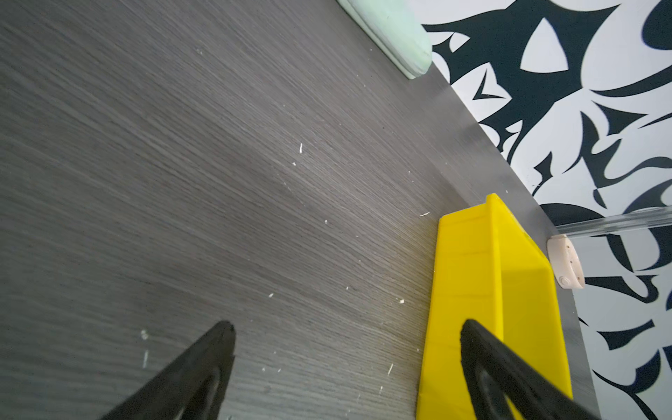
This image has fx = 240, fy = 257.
- point (324, 281) depth: 0.196 meters
- distance camera to point (270, 365): 0.156 meters
- sensor-to-point (74, 40) distance: 0.138 meters
- point (261, 99) depth estimate: 0.205 meters
- estimated depth of point (137, 157): 0.142 meters
- closest between point (290, 394) and point (433, 101): point (290, 394)
- straight-line distance point (270, 365) to point (74, 40): 0.221 meters
